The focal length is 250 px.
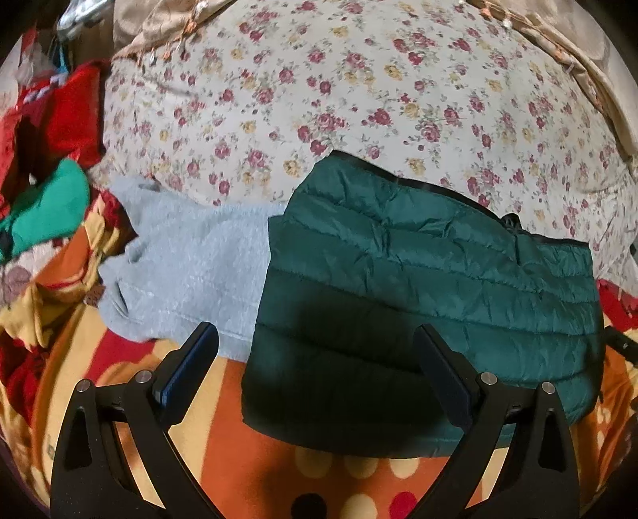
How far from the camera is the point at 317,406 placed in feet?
0.456

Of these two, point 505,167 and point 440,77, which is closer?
point 440,77

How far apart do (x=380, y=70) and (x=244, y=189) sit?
10.72 inches

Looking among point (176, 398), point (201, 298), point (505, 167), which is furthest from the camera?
point (505, 167)

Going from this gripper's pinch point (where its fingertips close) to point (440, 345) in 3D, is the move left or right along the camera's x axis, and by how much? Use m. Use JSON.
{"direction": "right", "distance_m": 0.051}

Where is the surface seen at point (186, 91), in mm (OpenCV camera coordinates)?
(-243, -321, 334)

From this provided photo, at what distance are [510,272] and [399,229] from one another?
0.410 ft

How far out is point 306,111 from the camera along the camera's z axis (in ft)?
1.024

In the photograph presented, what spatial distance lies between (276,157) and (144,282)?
249mm

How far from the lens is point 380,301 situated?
17.5 centimetres

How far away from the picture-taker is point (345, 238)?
202 millimetres

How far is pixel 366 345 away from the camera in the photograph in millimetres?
159

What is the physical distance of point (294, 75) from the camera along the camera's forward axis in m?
0.297

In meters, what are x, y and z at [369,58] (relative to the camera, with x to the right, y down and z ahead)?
(0.079, -0.298, 0.264)

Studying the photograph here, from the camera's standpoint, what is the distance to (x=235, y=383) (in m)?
0.194

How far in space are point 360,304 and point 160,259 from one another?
0.275m

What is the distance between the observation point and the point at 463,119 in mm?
274

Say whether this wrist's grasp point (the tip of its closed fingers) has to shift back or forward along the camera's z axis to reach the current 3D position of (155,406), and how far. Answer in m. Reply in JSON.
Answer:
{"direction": "back", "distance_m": 0.074}

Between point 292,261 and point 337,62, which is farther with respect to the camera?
point 337,62

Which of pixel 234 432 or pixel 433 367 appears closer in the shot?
pixel 433 367

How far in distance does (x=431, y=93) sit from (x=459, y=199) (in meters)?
0.199

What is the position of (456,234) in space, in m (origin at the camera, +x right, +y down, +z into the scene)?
(0.127, -0.025, 0.196)

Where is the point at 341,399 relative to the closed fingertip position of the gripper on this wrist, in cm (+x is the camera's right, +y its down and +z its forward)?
(1.7, 5.3, 0.9)

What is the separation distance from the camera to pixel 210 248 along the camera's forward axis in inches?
10.52

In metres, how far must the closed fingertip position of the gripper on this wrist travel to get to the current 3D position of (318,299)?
0.044

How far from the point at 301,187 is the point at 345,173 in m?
0.044

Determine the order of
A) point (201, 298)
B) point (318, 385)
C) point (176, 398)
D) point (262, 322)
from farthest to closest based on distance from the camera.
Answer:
point (201, 298) > point (262, 322) > point (318, 385) > point (176, 398)
